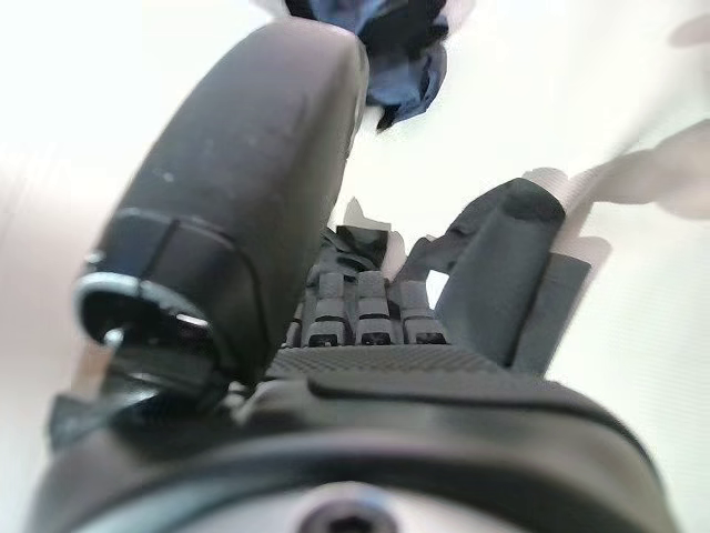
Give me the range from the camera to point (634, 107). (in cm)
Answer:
28.1cm
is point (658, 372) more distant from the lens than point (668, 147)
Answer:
Nope
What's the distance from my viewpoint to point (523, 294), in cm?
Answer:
24.9cm
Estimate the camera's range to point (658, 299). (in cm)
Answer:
24.0cm
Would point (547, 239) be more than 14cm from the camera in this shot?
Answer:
Yep
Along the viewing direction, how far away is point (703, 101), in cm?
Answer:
26.3cm
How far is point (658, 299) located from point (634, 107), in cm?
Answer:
16.5cm
